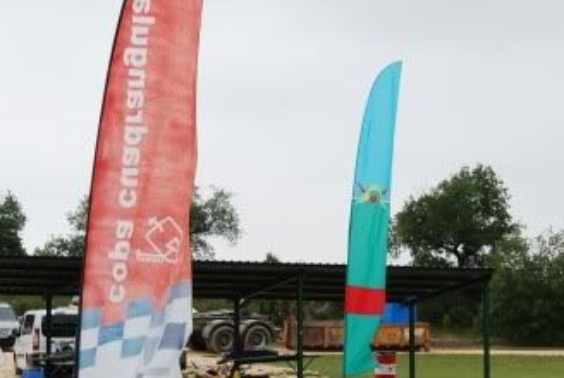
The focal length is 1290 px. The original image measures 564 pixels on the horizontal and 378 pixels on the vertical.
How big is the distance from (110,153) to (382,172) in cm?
1238

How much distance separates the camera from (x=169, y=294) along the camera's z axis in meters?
9.56

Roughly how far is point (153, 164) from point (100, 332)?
1.30m

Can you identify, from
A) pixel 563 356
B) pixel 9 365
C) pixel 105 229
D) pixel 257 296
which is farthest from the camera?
pixel 563 356

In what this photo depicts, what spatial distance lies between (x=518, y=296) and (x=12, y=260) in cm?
5297

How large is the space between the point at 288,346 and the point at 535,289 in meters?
22.7

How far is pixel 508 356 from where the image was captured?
6219cm

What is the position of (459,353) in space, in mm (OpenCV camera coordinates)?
(9226, 8522, 66987)

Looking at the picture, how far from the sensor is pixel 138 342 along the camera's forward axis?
9437 millimetres

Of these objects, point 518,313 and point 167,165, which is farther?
point 518,313

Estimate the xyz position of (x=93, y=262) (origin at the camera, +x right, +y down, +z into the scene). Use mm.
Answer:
(-1372, 532, 9339)

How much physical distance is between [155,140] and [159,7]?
3.30 feet

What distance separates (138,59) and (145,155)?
0.72m

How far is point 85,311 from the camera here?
932cm

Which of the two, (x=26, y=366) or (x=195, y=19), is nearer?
(x=195, y=19)

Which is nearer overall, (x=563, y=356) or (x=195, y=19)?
(x=195, y=19)

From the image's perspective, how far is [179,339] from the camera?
9.53 m

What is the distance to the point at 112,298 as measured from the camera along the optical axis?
939cm

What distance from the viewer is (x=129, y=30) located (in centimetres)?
958

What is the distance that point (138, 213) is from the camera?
9459 millimetres

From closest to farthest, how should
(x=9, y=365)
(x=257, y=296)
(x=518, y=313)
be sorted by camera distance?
(x=257, y=296) < (x=9, y=365) < (x=518, y=313)

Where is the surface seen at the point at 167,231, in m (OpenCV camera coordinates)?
(-0.85, 0.31, 9.54)

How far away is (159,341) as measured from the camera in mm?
9521
